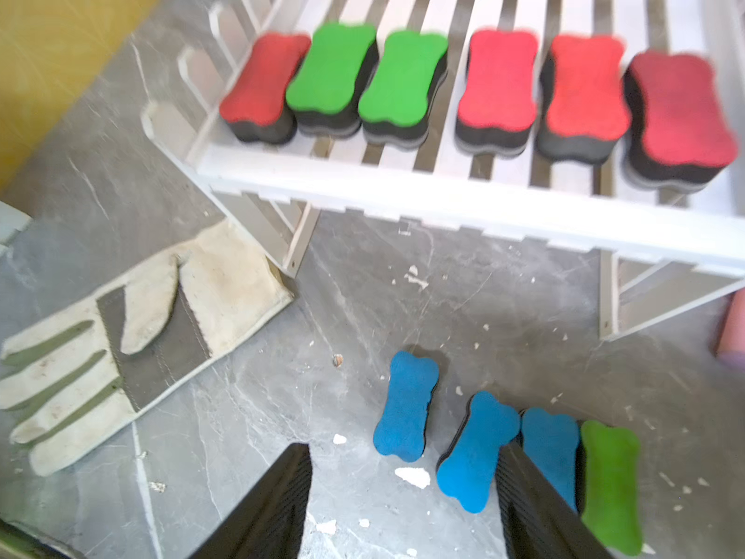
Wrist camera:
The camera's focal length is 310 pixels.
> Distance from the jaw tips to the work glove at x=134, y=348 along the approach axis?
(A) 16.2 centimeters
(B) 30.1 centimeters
(A) 16.2 centimeters
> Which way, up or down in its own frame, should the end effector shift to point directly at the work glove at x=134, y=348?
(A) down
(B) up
(A) down
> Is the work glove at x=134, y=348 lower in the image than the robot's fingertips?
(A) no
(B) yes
(A) no
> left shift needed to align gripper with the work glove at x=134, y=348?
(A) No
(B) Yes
(B) Yes
